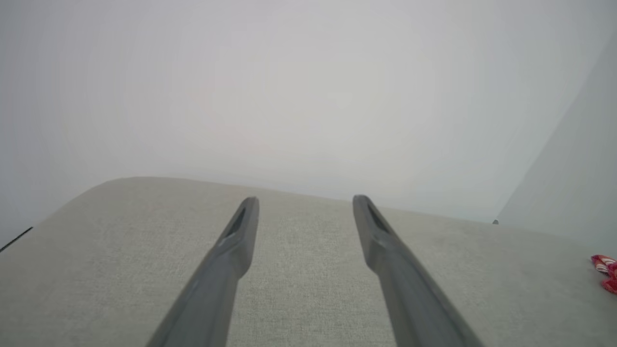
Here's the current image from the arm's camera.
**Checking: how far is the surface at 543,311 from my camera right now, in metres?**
around 0.276 metres

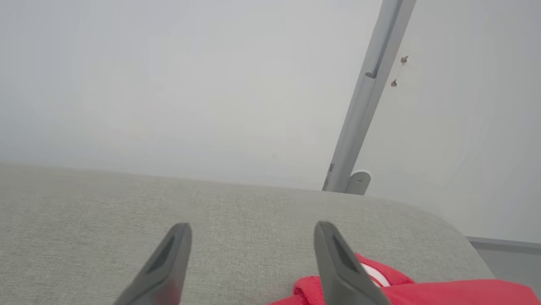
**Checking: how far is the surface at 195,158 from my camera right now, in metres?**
around 0.563 metres

